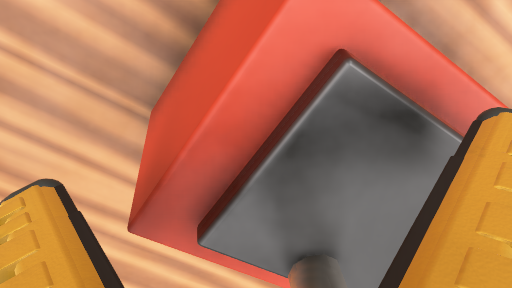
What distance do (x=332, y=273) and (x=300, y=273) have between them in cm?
1.1

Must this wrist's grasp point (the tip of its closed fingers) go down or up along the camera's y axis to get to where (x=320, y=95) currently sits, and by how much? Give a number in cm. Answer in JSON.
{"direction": "up", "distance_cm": 2.6}

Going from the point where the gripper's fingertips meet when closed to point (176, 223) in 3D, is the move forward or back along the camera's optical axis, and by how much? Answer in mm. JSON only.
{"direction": "forward", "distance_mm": 24}

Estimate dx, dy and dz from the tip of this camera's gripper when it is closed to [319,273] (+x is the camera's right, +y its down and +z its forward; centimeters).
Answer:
(1.9, 3.1, 1.8)

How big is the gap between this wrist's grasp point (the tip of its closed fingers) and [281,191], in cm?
1.0

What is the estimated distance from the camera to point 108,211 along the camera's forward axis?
250 millimetres

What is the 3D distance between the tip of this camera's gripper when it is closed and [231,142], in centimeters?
1.9

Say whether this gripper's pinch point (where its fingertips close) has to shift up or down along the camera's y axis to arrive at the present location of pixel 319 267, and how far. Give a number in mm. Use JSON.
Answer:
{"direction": "down", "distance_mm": 30}

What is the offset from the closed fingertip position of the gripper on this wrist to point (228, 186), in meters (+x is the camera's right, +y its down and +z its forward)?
(-0.012, 0.001, 0.016)

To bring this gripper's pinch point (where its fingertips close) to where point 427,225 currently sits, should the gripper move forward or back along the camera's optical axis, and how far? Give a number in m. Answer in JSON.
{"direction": "back", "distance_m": 0.043}

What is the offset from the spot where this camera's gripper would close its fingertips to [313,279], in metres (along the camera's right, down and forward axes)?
(0.017, 0.033, 0.016)

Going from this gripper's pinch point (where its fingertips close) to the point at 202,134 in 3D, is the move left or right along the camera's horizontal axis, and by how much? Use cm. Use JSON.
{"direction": "left", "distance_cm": 1.9}

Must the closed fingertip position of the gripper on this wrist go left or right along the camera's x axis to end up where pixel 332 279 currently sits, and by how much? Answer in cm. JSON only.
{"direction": "right", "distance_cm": 2.3}

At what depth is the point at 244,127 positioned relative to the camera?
12.3 cm

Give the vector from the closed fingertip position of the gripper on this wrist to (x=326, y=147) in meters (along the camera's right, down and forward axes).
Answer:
(0.018, -0.012, 0.001)

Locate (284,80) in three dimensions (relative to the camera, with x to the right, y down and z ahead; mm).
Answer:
(8, -19, 116)

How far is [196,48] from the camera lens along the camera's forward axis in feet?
0.597

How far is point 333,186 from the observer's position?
12.8 cm
